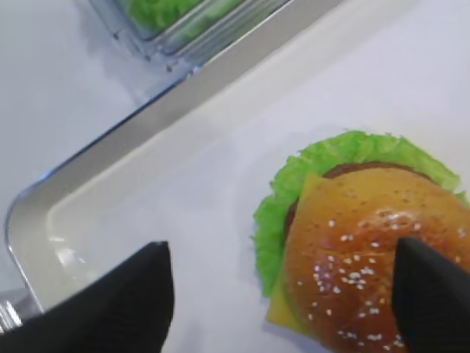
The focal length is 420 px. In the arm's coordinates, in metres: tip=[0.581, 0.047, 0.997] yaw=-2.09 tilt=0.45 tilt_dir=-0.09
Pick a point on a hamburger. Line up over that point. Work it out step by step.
Hamburger: at (356, 192)
Where the gripper would land: (308, 257)
Gap right in the image: about 0.021 m
Gap up in the image: about 0.028 m
Image right, in the arm's axes = (cos(yaw), sin(yaw)) = (cos(-2.09), sin(-2.09)) = (-0.496, -0.868)
Image up, in the arm's axes = (-sin(yaw), cos(yaw)) = (0.868, -0.496)
Move = gap right * image right + gap up * image up = 0.021 * (-0.496, -0.868) + 0.028 * (0.868, -0.496) = (0.014, -0.032) m
Goal = tip + move = (0.581, 0.047) + (0.014, -0.032) = (0.595, 0.015) m
Distance to move = sqrt(0.014^2 + (-0.032)^2) = 0.035 m
Lined up to begin with (within 0.02 m)? 0.035 >= 0.02, so no
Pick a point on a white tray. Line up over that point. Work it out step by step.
White tray: at (452, 75)
Where the gripper would land: (308, 257)
Gap right in the image: about 0.074 m
Gap up in the image: about 0.096 m
Image right, in the arm's axes = (cos(yaw), sin(yaw)) = (cos(-2.09), sin(-2.09)) = (-0.496, -0.868)
Image up, in the arm's axes = (-sin(yaw), cos(yaw)) = (0.868, -0.496)
Move = gap right * image right + gap up * image up = 0.074 * (-0.496, -0.868) + 0.096 * (0.868, -0.496) = (0.047, -0.112) m
Goal = tip + move = (0.581, 0.047) + (0.047, -0.112) = (0.628, -0.065) m
Distance to move = sqrt(0.047^2 + (-0.112)^2) = 0.121 m
Lined up to begin with (within 0.02 m)? 0.121 >= 0.02, so no
